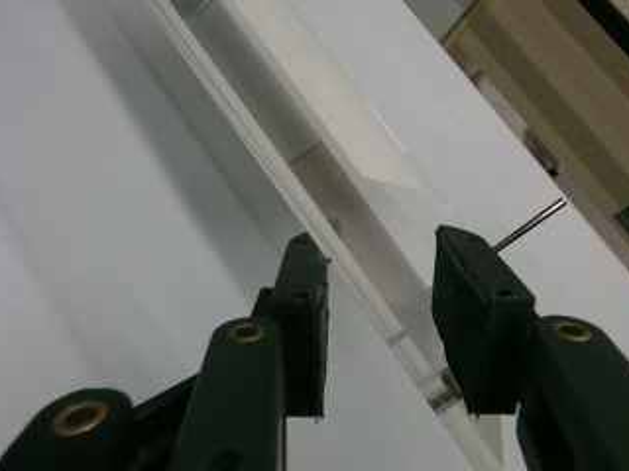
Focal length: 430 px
Give me the range from the camera to the spot at pixel x=57, y=383.
It's about 14.5 cm away.
If I'm looking through this camera, how far away is the spot at pixel x=565, y=267?
I'd estimate 36.1 cm.
Is the distance from the camera to the spot at pixel x=427, y=132 smaller than the distance from the camera to the spot at pixel x=75, y=181? (yes/no)
No
Which is nearer in depth, the spot at pixel x=398, y=446 or the spot at pixel x=175, y=130?
The spot at pixel x=398, y=446 is closest.
How far is the spot at pixel x=162, y=285 from me, looking through this camera?
Roughly 17.9 cm.
Say how far the spot at pixel x=565, y=267 is from the spot at pixel x=57, y=383.
About 37.4 cm apart.
